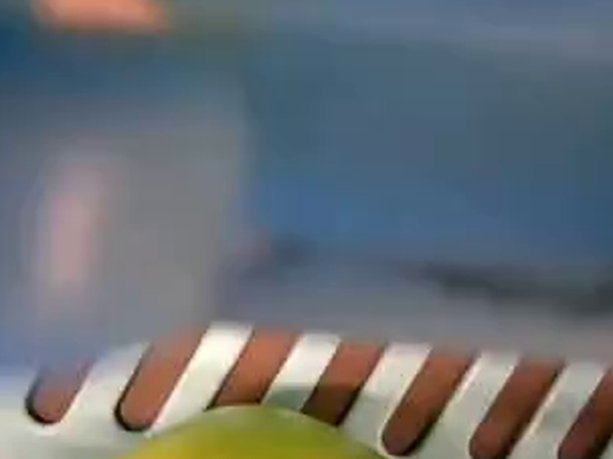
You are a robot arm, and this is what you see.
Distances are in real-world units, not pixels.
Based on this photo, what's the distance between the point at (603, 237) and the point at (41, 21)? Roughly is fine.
14 centimeters
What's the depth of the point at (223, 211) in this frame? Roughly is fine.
19 centimeters
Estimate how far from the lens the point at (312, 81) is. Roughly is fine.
18 centimeters
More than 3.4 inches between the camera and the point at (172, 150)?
yes
